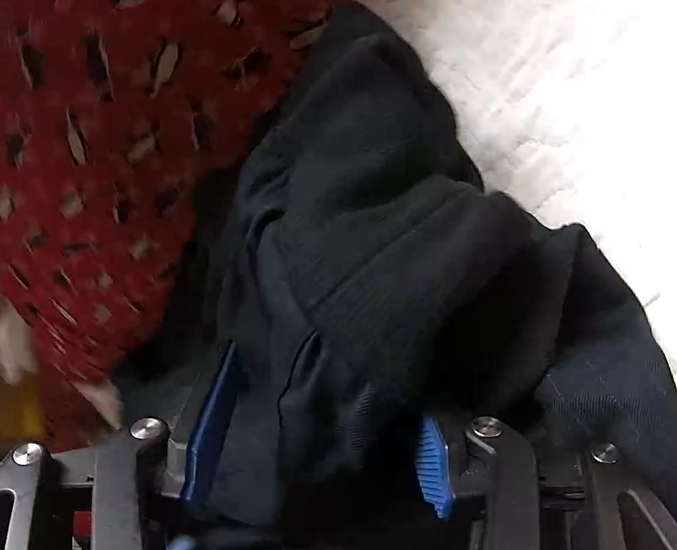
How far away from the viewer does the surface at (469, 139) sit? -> roughly 5.6 in
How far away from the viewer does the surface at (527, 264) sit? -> roughly 3.6 in
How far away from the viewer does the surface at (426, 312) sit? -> roughly 3.3 in
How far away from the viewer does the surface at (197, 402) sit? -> roughly 3.4 in
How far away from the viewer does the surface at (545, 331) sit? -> roughly 3.6 in
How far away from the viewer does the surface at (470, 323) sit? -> roughly 3.7 in
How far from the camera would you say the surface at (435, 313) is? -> roughly 3.3 in
